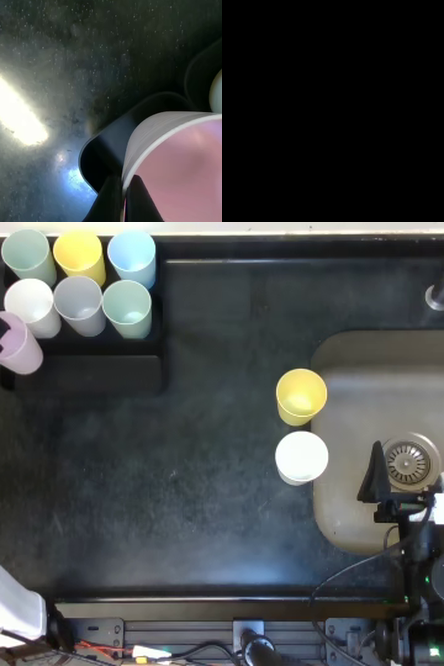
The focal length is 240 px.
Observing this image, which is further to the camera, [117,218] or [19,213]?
[19,213]

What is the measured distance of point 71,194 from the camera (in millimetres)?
212

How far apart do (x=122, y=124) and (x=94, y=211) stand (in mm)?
132

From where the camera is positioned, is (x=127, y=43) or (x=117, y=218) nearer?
(x=117, y=218)

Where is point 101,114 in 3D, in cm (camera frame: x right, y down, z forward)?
(-0.8, 0.3, 20.3)

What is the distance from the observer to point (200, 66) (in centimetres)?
20.2

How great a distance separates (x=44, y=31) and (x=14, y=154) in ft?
0.342

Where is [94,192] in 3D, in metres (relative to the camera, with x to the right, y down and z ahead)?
(-0.015, 0.074, 0.215)

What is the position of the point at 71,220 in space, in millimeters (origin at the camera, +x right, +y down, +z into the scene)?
(-36, 101, 215)

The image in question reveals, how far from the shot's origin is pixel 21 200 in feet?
0.681

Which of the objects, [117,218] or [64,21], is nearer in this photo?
[117,218]

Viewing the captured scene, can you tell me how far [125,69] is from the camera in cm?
20.0

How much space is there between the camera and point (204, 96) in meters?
0.206

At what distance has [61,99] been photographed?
0.198m

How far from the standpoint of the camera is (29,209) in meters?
0.210

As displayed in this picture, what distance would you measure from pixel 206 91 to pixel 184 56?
36mm

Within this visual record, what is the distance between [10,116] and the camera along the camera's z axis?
19.7 centimetres

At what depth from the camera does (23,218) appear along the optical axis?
0.691 ft

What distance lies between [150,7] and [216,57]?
7.0cm

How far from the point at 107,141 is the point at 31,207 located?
0.090m

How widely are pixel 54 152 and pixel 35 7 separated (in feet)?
0.384
